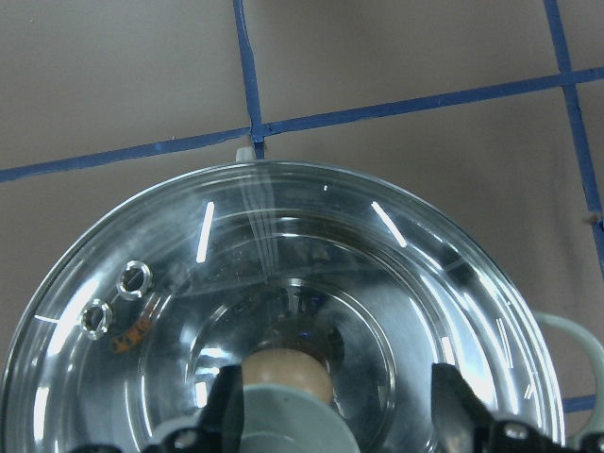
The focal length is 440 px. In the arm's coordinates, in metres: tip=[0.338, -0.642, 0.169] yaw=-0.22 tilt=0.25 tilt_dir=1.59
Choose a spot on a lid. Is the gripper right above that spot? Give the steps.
Lid: pixel (378, 285)
Going straight down, the gripper lands at: (336, 346)
Gap right in the picture ~ 0.025 m
Gap up in the picture ~ 0.037 m
Picture right, in the arm's axes = (cos(yaw), sin(yaw)) = (cos(-0.22), sin(-0.22)) = (0.976, -0.218)
Picture up, in the arm's axes = (-sin(yaw), cos(yaw)) = (0.218, 0.976)
Move = gap right * picture right + gap up * picture up = 0.025 * (0.976, -0.218) + 0.037 * (0.218, 0.976) = (0.032, 0.031) m
Target = tip + move = (0.338, -0.642) + (0.032, 0.031) = (0.370, -0.611) m
Distance to move = sqrt(0.032**2 + 0.031**2) = 0.045 m
Lined up (within 0.02 m)? 0.045 >= 0.02, so no
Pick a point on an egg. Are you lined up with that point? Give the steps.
Egg: pixel (279, 365)
Going straight down, the gripper lands at: (336, 346)
Gap right in the picture ~ -0.032 m
Gap up in the picture ~ -0.005 m
Picture right, in the arm's axes = (cos(yaw), sin(yaw)) = (cos(-0.22), sin(-0.22)) = (0.976, -0.218)
Picture up, in the arm's axes = (-sin(yaw), cos(yaw)) = (0.218, 0.976)
Move = gap right * picture right + gap up * picture up = -0.032 * (0.976, -0.218) + (-0.005) * (0.218, 0.976) = (-0.032, 0.002) m
Target = tip + move = (0.338, -0.642) + (-0.032, 0.002) = (0.306, -0.640) m
Distance to move = sqrt((-0.032)**2 + 0.002**2) = 0.032 m
Lined up (within 0.02 m)? 0.032 >= 0.02, so no
